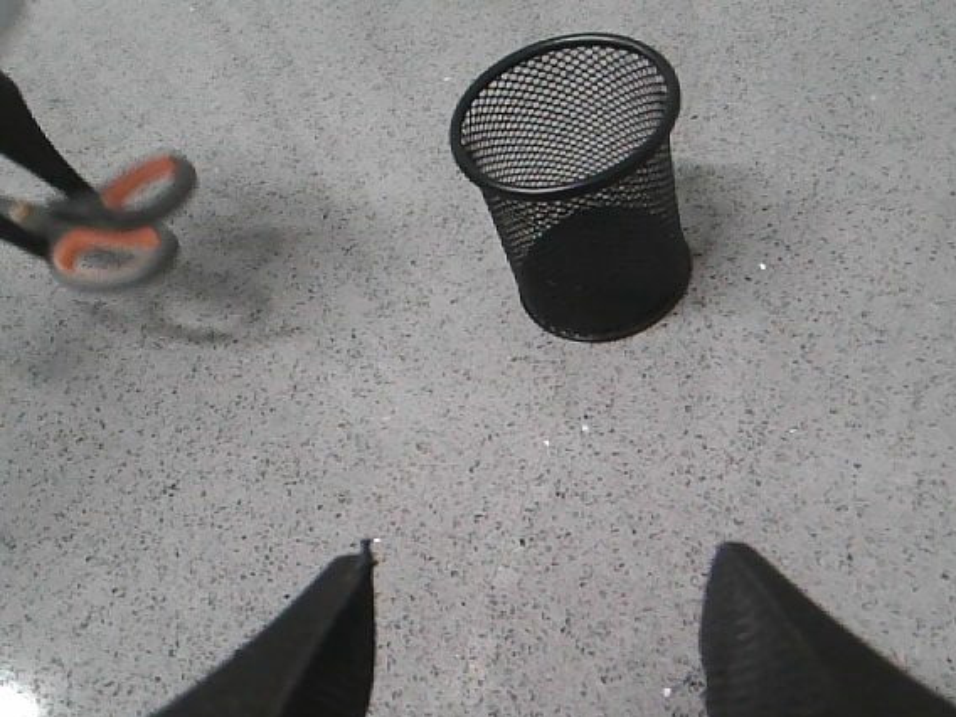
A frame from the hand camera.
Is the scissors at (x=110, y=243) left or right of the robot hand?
Left.
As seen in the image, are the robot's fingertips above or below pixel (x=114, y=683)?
Above.
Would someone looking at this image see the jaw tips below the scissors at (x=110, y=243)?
Yes.
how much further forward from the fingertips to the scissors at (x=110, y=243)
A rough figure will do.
About 29 cm.
